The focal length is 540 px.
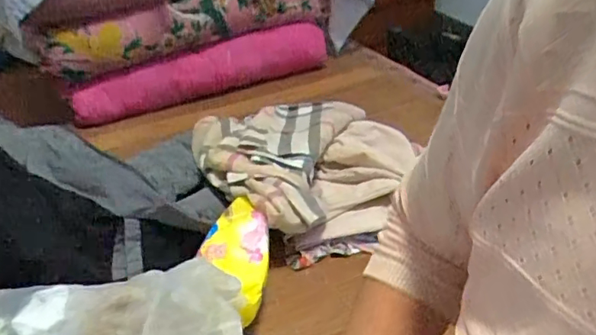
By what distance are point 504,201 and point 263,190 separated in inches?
20.76

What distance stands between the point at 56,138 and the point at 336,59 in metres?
0.798

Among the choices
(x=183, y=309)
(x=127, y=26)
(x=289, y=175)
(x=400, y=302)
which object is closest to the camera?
(x=400, y=302)

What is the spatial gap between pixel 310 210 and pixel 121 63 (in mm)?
622

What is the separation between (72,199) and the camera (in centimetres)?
73.5

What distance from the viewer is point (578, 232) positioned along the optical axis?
0.217 metres

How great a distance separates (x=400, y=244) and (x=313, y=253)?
0.390 meters

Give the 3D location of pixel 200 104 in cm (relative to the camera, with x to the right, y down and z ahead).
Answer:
(-21.1, -13.5, 117.5)

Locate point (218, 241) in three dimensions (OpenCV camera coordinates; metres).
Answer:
(-0.099, 0.093, 0.683)

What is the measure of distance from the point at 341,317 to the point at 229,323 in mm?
214

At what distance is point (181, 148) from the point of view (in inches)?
37.28

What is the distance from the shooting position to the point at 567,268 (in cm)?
22.1

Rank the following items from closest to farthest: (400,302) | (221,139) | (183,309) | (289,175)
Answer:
(400,302)
(183,309)
(289,175)
(221,139)

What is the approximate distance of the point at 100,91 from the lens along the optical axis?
3.728 feet

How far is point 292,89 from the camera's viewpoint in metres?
1.279

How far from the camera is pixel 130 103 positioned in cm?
121.0

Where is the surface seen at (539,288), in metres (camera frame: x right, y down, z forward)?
(0.103, 0.052, 0.231)

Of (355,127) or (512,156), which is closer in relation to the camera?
(512,156)

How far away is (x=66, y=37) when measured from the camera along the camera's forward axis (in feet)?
3.251

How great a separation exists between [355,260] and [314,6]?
716mm

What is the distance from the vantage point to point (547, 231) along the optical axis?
229 millimetres

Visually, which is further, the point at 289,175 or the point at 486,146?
the point at 289,175

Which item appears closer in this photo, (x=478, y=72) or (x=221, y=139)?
(x=478, y=72)
